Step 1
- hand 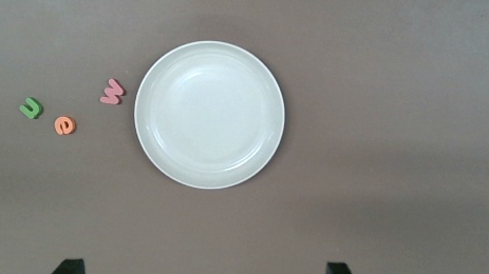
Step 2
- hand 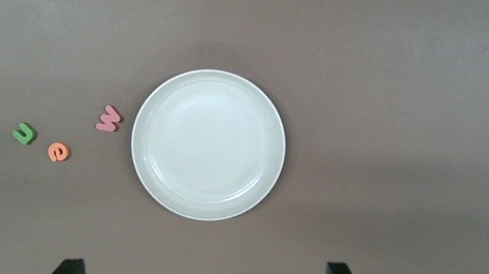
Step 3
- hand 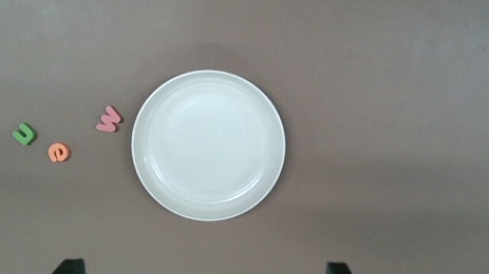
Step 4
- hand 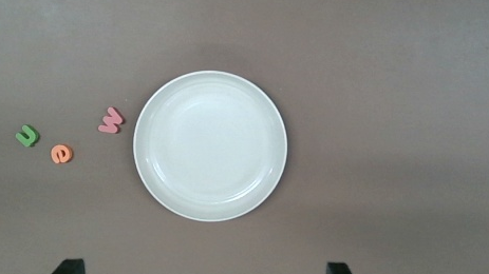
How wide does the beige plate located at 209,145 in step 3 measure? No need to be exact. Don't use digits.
twenty centimetres
